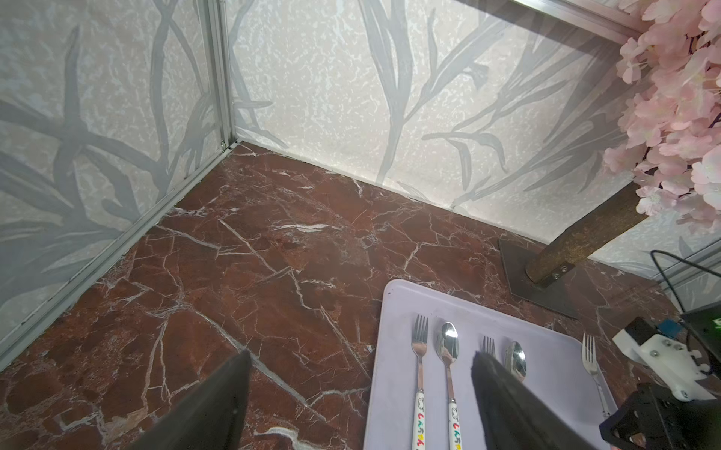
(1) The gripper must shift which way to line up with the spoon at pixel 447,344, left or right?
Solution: Right.
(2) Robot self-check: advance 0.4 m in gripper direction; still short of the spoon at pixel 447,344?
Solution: No.
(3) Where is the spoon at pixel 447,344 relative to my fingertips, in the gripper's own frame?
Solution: Right: 0.129 m, then down: 0.227 m, then forward: 0.193 m.
